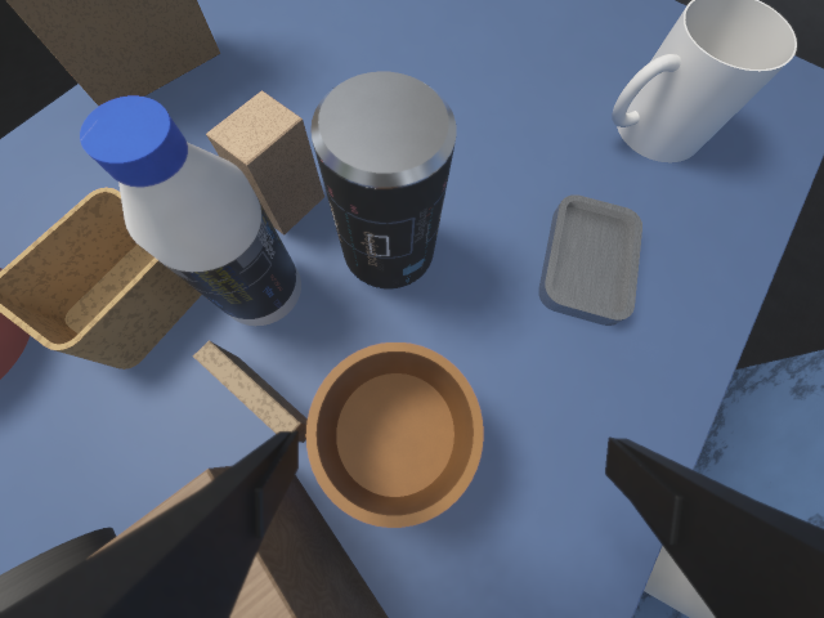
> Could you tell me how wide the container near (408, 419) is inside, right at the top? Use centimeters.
Approximately 7.5 centimetres
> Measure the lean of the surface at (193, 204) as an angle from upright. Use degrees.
Approximately 27°
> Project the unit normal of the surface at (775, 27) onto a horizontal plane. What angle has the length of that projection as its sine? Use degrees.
Approximately 90°
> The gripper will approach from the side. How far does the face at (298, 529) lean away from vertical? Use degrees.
Approximately 0°
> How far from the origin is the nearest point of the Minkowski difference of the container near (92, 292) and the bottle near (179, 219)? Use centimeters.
Approximately 0.6 centimetres
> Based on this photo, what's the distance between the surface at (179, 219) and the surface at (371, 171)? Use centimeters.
Approximately 8.0 centimetres
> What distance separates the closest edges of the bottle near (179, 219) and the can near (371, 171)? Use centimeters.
Approximately 3.4 centimetres
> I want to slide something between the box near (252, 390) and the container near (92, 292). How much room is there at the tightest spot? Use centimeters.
Approximately 5.0 centimetres
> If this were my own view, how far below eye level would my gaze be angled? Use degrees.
Approximately 70°
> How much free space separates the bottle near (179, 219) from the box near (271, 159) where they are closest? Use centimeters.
Approximately 1.5 centimetres
